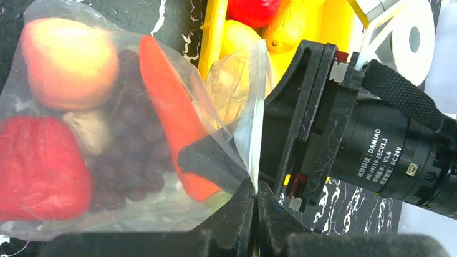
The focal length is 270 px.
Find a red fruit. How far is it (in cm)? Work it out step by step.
Location: (37, 162)
Opposite edges: (46, 117), (46, 219)
Size in the image = 219 - 117 = 102 px
True size ≈ 9.6 cm
Distance from the camera = focal length × true size / size in the image = 270 × 9.6 / 102 = 25.4 cm
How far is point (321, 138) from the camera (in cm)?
14.3
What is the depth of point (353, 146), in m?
0.15
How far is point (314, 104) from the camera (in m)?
0.13
